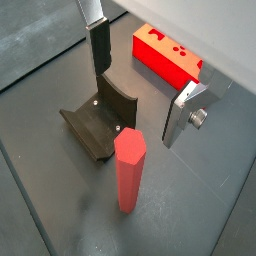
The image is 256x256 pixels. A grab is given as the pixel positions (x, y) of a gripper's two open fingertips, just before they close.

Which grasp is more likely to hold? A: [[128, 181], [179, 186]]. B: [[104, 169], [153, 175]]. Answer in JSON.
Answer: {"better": "B", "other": "finger_hits_object"}

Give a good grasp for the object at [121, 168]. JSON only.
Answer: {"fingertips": [[105, 160], [153, 165]]}

